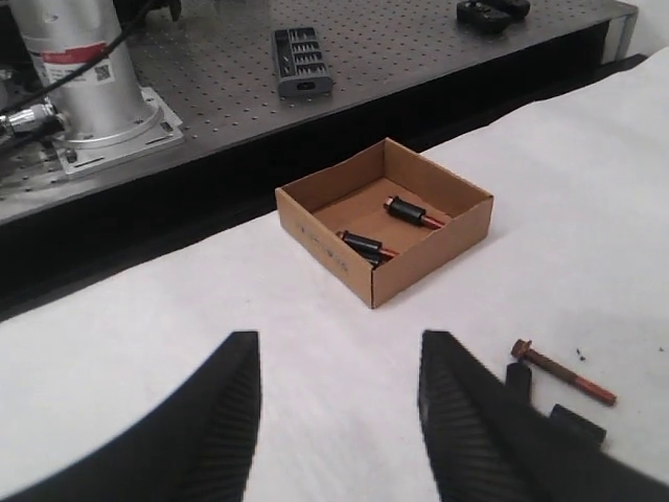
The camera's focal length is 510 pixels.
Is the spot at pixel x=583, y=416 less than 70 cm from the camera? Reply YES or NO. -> YES
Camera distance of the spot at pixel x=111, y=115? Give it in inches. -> It's about 21.5 in away.
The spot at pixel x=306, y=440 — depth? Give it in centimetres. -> 35.8 cm, roughly.
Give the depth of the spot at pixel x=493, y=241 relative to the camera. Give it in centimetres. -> About 50.2 cm.
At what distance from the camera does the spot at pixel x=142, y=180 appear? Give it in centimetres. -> About 52.6 cm from the camera.
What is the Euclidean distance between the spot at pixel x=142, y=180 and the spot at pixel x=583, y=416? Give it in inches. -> That's roughly 17.3 in.
